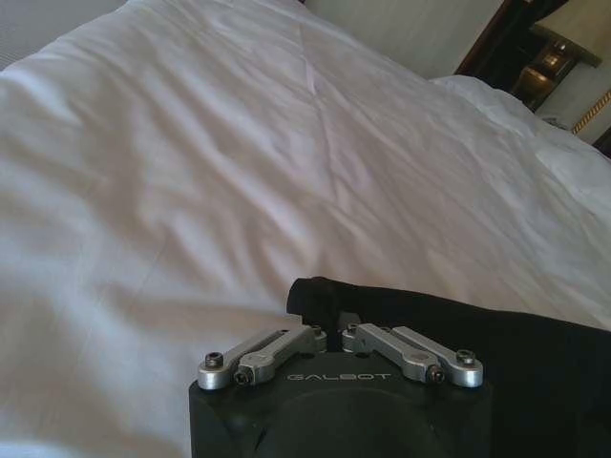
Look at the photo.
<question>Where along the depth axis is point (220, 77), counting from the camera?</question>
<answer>45.6 cm</answer>
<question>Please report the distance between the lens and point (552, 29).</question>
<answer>202.6 cm</answer>
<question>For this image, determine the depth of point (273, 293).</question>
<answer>22.5 cm</answer>
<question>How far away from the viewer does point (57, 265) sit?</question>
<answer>17.8 cm</answer>
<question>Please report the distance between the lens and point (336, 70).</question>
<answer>75.3 cm</answer>
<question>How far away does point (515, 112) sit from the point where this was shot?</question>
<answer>140.7 cm</answer>
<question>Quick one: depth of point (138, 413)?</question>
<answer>14.9 cm</answer>
